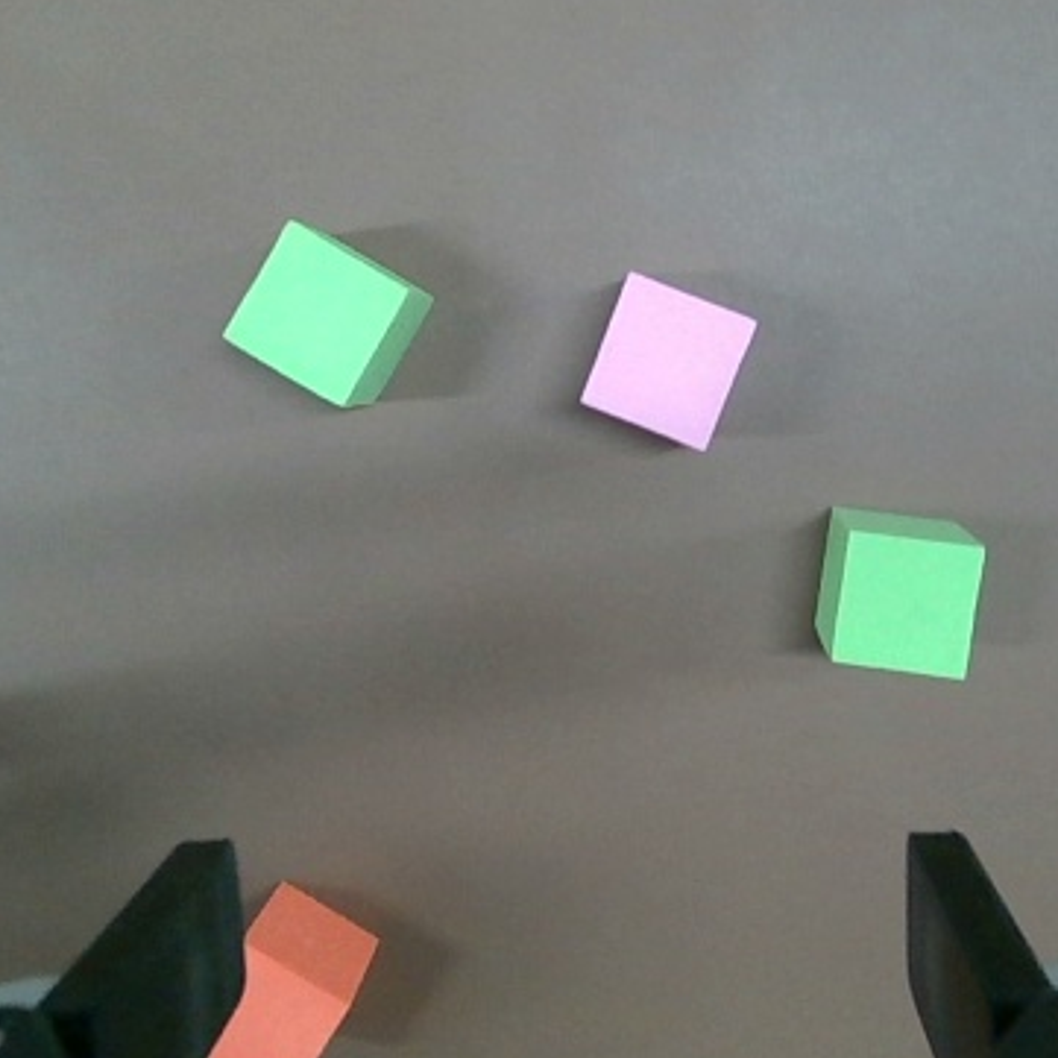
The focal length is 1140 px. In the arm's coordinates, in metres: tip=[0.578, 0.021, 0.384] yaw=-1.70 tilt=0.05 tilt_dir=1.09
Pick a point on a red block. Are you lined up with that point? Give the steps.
Red block: at (309, 953)
Where the gripper would land: (656, 480)
Offset right in the image ≈ -0.167 m
Offset up in the image ≈ -0.219 m
Image right, in the arm's axes = (cos(yaw), sin(yaw)) = (cos(-1.70), sin(-1.70)) = (-0.129, -0.992)
Image up, in the arm's axes = (-sin(yaw), cos(yaw)) = (0.992, -0.129)
Move = offset right · image right + offset up · image up = -0.167 · (-0.129, -0.992) + (-0.219) · (0.992, -0.129) = (-0.196, 0.194) m
New position = tip + move = (0.578, 0.021) + (-0.196, 0.194) = (0.382, 0.215) m
Length of the move = √((-0.196)² + 0.194²) = 0.276 m
Lined up (within 0.02 m)? 0.276 ≥ 0.02, so no
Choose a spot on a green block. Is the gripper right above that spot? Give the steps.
Green block: at (329, 317)
Where the gripper would land: (656, 480)
Offset right in the image ≈ -0.137 m
Offset up in the image ≈ 0.080 m
Image right, in the arm's axes = (cos(yaw), sin(yaw)) = (cos(-1.70), sin(-1.70)) = (-0.129, -0.992)
Image up, in the arm's axes = (-sin(yaw), cos(yaw)) = (0.992, -0.129)
Move = offset right · image right + offset up · image up = -0.137 · (-0.129, -0.992) + 0.080 · (0.992, -0.129) = (0.097, 0.126) m
New position = tip + move = (0.578, 0.021) + (0.097, 0.126) = (0.675, 0.147) m
Length of the move = √(0.097² + 0.126²) = 0.159 m
Lined up (within 0.02 m)? 0.159 ≥ 0.02, so no
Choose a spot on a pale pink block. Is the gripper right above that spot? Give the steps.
Pale pink block: at (675, 347)
Where the gripper would land: (656, 480)
Offset right in the image ≈ 0.011 m
Offset up in the image ≈ 0.065 m
Image right, in the arm's axes = (cos(yaw), sin(yaw)) = (cos(-1.70), sin(-1.70)) = (-0.129, -0.992)
Image up, in the arm's axes = (-sin(yaw), cos(yaw)) = (0.992, -0.129)
Move = offset right · image right + offset up · image up = 0.011 · (-0.129, -0.992) + 0.065 · (0.992, -0.129) = (0.063, -0.019) m
New position = tip + move = (0.578, 0.021) + (0.063, -0.019) = (0.641, 0.002) m
Length of the move = √(0.063² + (-0.019)²) = 0.066 m
Lined up (within 0.02 m)? 0.066 ≥ 0.02, so no
